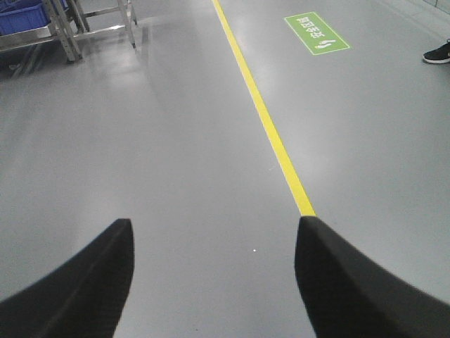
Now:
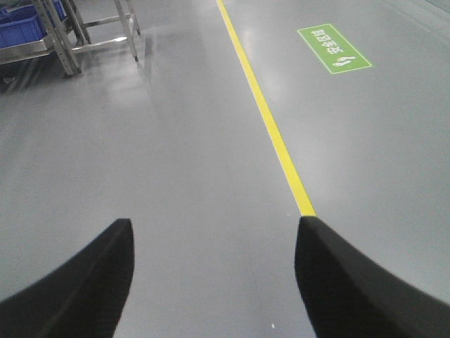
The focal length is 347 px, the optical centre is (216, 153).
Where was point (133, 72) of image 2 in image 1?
[132, 58]
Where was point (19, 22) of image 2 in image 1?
[25, 10]
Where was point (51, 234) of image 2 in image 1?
[62, 191]
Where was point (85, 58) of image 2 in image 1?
[86, 45]
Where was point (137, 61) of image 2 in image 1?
[135, 48]
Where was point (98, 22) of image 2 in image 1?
[97, 13]
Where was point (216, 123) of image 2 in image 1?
[208, 99]
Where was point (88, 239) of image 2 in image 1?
[95, 194]
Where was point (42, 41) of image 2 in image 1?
[47, 27]
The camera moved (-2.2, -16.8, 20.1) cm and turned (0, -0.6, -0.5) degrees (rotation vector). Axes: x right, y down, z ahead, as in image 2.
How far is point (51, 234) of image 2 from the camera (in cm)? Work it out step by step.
Match in image 1: (62, 191)
Lens distortion: small
With the camera's turn undone = (62, 191) rotated by (0, 0.6, 0.5) degrees = (66, 190)
Parallax in y = 190 - 234 = -44 px
Pixels from centre = 190 - 153 = 37 px
Depth = (focal length * move down - pixels from centre * move ahead) / parallax = (347 * (-16.8) - 37 * 20.1) / (-44) = (-5829.6 - 743.7) / (-44) = -6573.3 / (-44) = 149.4 cm
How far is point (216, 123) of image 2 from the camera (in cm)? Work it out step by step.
Match in image 1: (208, 99)
Lens distortion: small
With the camera's turn undone = (208, 99) rotated by (0, 0.6, 0.5) degrees = (212, 99)
Parallax in y = 99 - 123 = -24 px
Pixels from centre = 99 - 153 = -54 px
Depth = (focal length * move down - pixels from centre * move ahead) / parallax = (347 * (-16.8) - (-54) * 20.1) / (-24) = (-5829.6 - (-1085.4)) / (-24) = -4744.2 / (-24) = 197.7 cm
